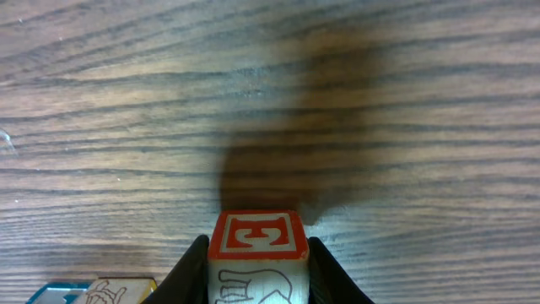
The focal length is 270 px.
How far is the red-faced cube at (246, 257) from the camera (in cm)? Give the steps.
True size ≈ 2.8 cm
Endpoints: (208, 257), (308, 257)
Size in pixels = 308 - 208 = 100 px
Distance = focal length × true size / size in pixels = 270 × 2.8 / 100 = 7.6 cm
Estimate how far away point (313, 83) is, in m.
0.09
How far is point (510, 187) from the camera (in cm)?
9.2
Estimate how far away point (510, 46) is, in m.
0.08
